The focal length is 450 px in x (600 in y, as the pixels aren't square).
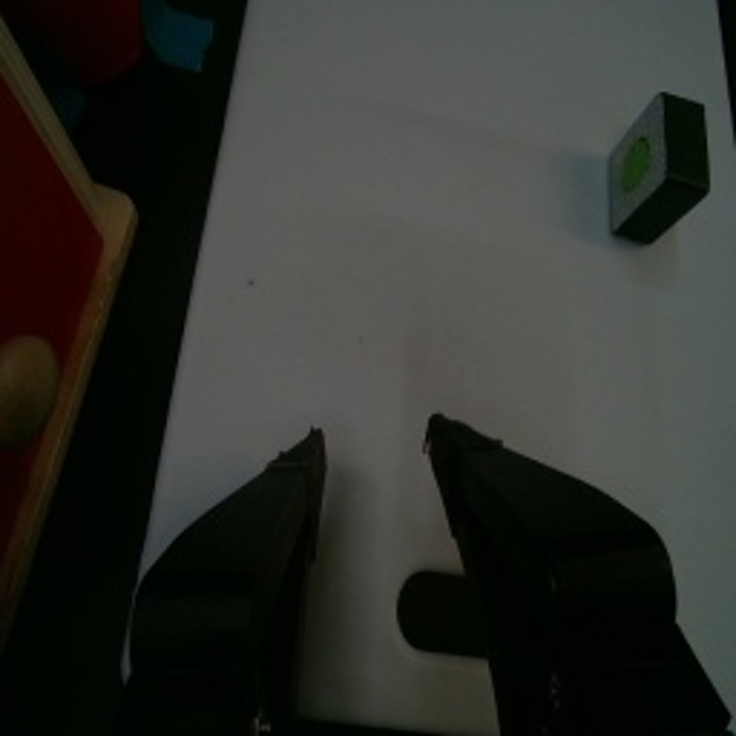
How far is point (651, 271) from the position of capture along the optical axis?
0.670ft

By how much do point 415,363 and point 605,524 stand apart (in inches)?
4.18

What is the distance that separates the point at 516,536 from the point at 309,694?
3.82 inches

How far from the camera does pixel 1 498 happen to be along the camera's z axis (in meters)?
0.13

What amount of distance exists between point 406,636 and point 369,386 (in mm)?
70

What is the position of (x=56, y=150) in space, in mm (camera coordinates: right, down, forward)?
(-94, -51, 131)

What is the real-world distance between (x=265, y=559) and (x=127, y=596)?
0.10m

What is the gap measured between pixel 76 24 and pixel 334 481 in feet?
0.52

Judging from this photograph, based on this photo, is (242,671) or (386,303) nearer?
(242,671)

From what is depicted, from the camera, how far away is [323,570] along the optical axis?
15.7 centimetres

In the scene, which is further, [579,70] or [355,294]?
[579,70]

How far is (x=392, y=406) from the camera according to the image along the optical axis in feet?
0.57

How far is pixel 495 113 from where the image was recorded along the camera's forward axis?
0.691ft

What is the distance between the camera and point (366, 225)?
7.41 inches

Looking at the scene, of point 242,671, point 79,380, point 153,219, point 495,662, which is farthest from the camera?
point 153,219

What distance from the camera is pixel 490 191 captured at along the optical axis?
20.1 centimetres

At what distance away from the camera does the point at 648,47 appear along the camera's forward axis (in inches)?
9.25

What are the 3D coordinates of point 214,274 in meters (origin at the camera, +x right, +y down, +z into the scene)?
(-0.061, -0.030, 0.174)

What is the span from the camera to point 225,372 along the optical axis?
0.547ft

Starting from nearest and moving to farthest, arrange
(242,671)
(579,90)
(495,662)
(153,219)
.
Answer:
(242,671)
(495,662)
(153,219)
(579,90)

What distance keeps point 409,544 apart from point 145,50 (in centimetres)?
19.3

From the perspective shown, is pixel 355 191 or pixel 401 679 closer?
pixel 401 679

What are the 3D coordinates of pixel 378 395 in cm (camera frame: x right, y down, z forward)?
(0.4, 0.6, 17.3)
